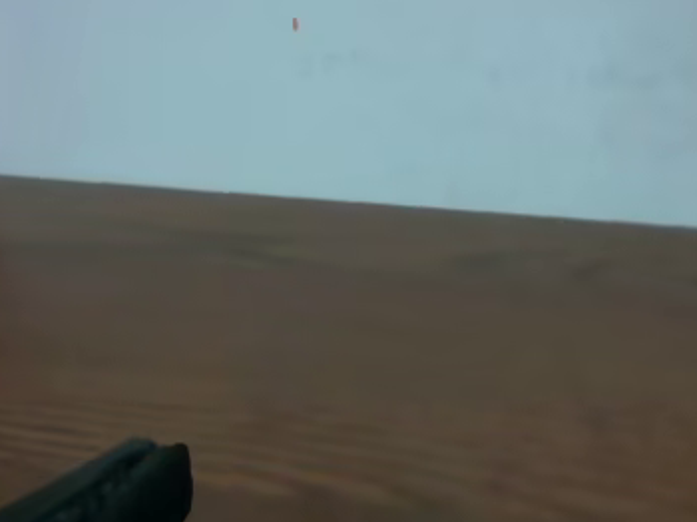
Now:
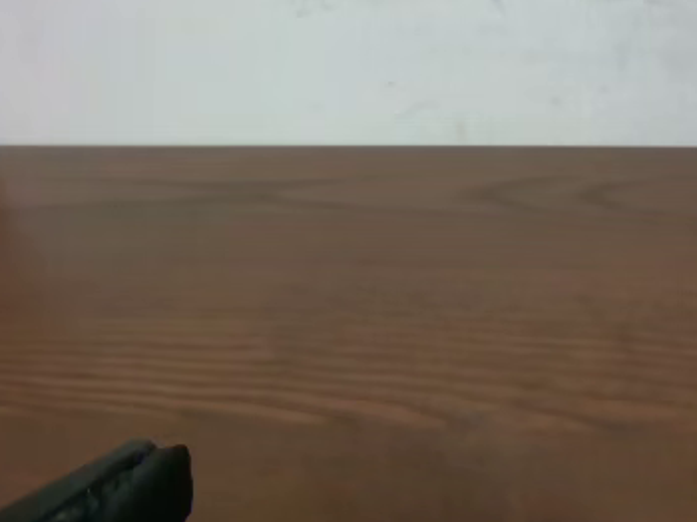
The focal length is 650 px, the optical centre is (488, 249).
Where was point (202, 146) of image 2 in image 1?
[194, 191]
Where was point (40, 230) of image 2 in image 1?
[24, 268]
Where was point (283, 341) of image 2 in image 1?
[262, 406]
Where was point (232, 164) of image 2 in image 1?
[222, 212]
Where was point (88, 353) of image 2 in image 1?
[62, 405]
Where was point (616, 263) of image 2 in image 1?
[595, 346]
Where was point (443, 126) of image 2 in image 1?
[434, 191]
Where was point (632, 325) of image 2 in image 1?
[608, 412]
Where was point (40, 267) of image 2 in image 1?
[21, 309]
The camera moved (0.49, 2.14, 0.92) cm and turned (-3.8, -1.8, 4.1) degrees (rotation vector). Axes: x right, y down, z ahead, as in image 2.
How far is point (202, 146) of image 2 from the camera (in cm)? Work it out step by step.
Same point in image 1: (194, 191)
Lens distortion: small
With the camera's turn undone = (194, 191) rotated by (3.8, 1.8, -4.1) degrees = (211, 169)
Disparity in y = 169 - 146 = 23 px
Pixels from centre = 169 - 249 = -80 px
Depth = (focal length · move down - pixels from centre · move ahead) / disparity = (650 · 2.14 - (-80) · 0.92) / 23 = (1391 - (-73.6)) / 23 = 1464.6 / 23 = 63.7 cm
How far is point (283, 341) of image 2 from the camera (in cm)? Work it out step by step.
Same point in image 1: (262, 406)
Lens distortion: small
With the camera's turn undone = (262, 406) rotated by (3.8, 1.8, -4.1) degrees = (298, 374)
Disparity in y = 374 - 341 = 33 px
Pixels from centre = 374 - 249 = 125 px
Depth = (focal length · move down - pixels from centre · move ahead) / disparity = (650 · 2.14 - 125 · 0.92) / 33 = (1391 - 115) / 33 = 1276 / 33 = 38.7 cm
